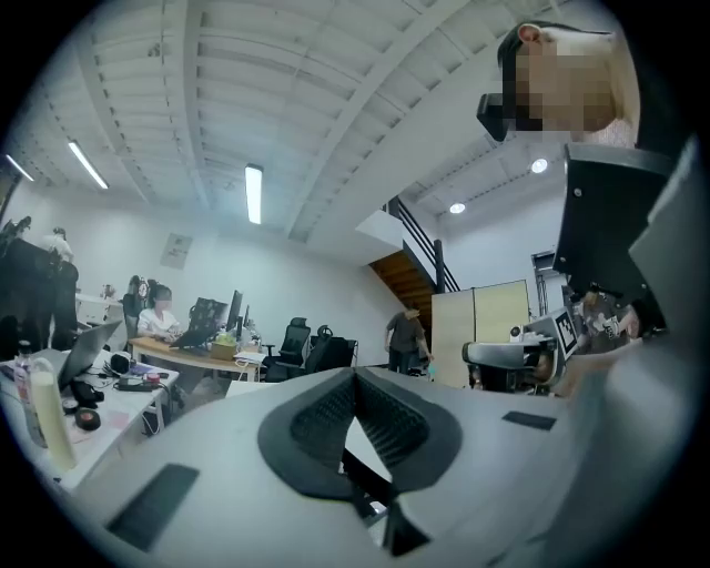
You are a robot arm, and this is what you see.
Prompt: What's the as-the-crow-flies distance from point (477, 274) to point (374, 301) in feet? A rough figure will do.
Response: about 15 ft

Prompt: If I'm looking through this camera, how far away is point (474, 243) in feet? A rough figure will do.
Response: about 21 ft

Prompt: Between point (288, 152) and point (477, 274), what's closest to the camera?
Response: point (288, 152)

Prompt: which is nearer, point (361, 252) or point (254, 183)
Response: point (254, 183)

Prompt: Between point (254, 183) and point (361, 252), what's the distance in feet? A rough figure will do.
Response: about 9 ft

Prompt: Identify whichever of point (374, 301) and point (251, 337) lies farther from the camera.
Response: point (374, 301)

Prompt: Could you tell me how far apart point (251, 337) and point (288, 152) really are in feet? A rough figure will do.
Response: about 8 ft

